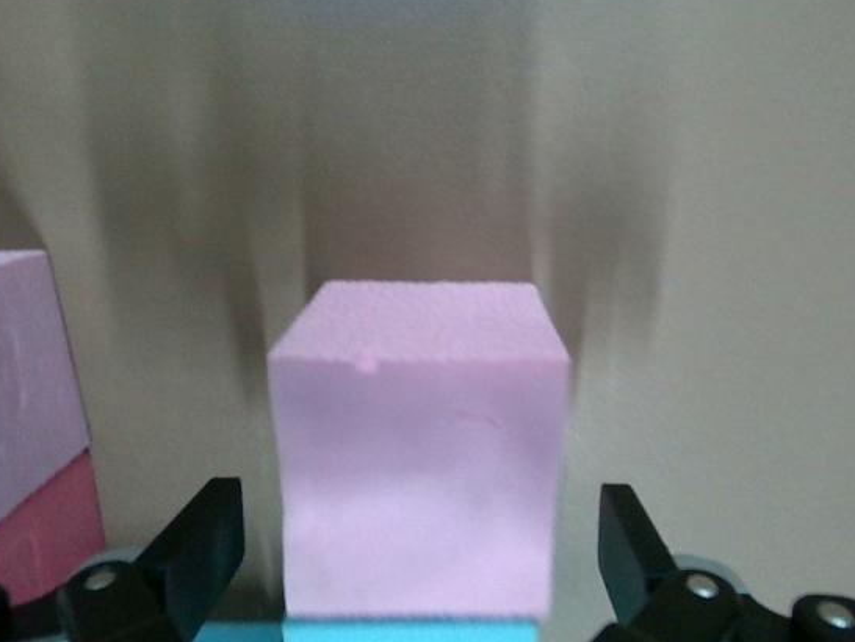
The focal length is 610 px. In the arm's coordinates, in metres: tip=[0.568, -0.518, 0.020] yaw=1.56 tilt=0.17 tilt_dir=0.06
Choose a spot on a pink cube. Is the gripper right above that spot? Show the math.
Pink cube: pixel (420, 443)
Going straight down, the gripper lands at: (422, 515)
Offset right in the image ≈ 0.004 m
Offset up in the image ≈ 0.042 m
Image right, in the arm's axes = (cos(yaw), sin(yaw)) = (cos(1.56), sin(1.56)) = (0.011, 1.000)
Image up, in the arm's axes = (-sin(yaw), cos(yaw)) = (-1.000, 0.011)
Move = offset right × image right + offset up × image up = 0.004 × (0.011, 1.000) + 0.042 × (-1.000, 0.011) = (-0.042, 0.004) m
Goal = tip + move = (0.568, -0.518) + (-0.042, 0.004) = (0.526, -0.514) m
Distance to move = √((-0.042)² + 0.004²) = 0.042 m
Lined up (within 0.02 m)? 0.042 ≥ 0.02, so no
